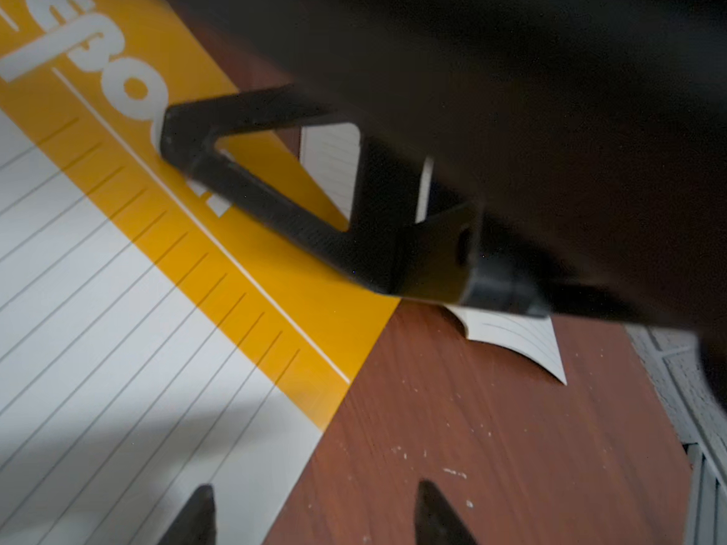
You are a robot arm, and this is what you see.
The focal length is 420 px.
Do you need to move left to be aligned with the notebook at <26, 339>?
Yes
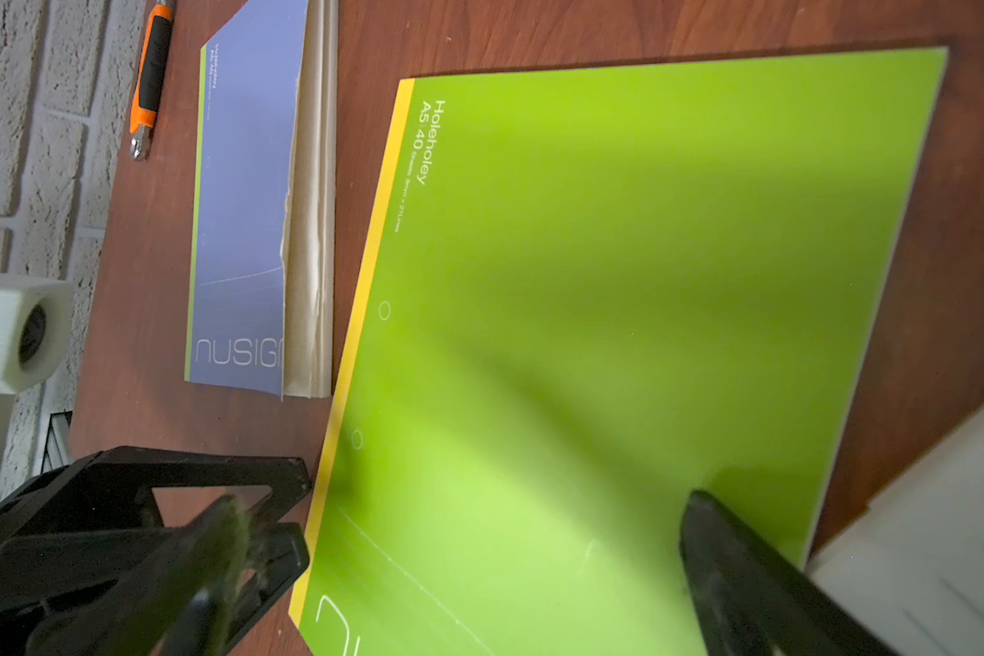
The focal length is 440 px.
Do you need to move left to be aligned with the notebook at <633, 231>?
No
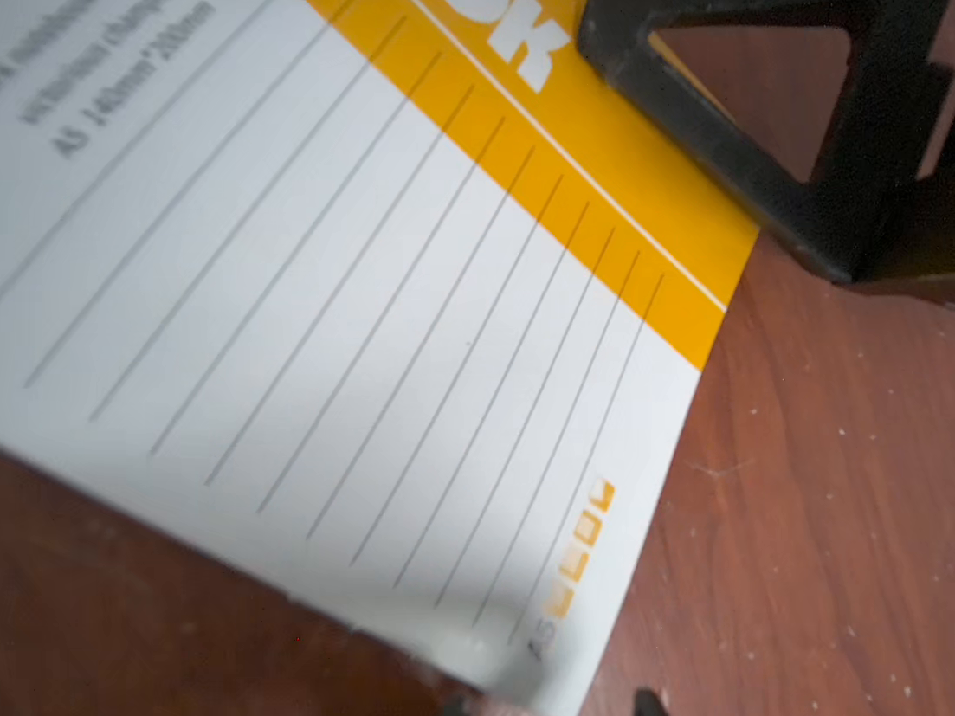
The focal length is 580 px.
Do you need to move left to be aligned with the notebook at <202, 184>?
Yes
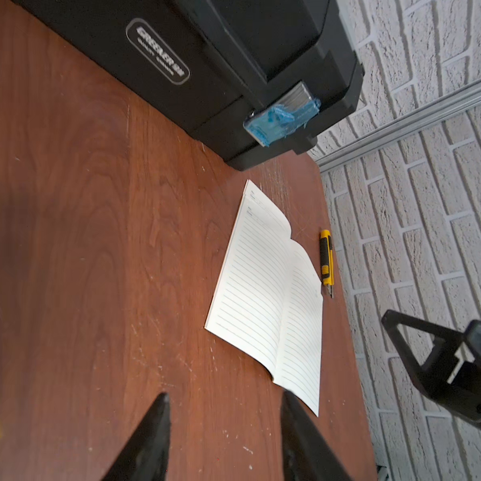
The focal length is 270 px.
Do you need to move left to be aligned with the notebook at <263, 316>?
No
